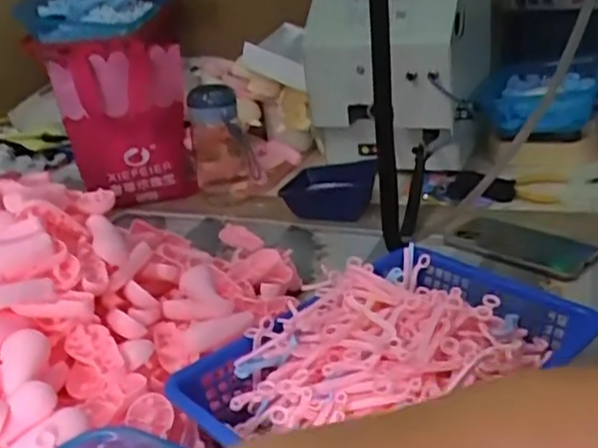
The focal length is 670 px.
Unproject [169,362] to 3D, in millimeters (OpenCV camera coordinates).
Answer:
(-107, 115, 557)

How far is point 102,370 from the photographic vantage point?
529 mm

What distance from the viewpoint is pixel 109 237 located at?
0.625 m

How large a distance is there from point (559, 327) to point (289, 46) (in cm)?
82.2

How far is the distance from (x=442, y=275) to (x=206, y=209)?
1.381ft

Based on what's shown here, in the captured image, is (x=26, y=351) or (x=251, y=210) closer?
(x=26, y=351)

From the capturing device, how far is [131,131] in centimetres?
92.9

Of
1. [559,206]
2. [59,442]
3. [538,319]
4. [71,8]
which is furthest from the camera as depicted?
[71,8]

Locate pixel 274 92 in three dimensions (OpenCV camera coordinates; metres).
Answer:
(-0.037, -0.196, 1.012)

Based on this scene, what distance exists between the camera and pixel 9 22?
1.091 metres

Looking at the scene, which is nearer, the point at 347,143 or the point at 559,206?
the point at 559,206

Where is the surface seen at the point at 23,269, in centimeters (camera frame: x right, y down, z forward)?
(-22.0, 3.6, 54.7)

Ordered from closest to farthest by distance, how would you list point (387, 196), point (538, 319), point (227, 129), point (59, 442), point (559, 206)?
point (59, 442) → point (538, 319) → point (387, 196) → point (559, 206) → point (227, 129)

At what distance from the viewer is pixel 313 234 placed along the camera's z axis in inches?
33.20

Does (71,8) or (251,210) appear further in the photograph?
(71,8)

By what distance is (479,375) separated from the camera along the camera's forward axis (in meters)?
0.456

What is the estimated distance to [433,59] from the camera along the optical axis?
33.79 inches

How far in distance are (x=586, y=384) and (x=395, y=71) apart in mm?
641

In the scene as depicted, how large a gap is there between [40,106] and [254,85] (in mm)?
395

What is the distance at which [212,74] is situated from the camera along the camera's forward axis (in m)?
1.110

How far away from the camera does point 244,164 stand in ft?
3.291

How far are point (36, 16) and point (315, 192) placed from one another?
25.06 inches

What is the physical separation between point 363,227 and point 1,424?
0.484 metres
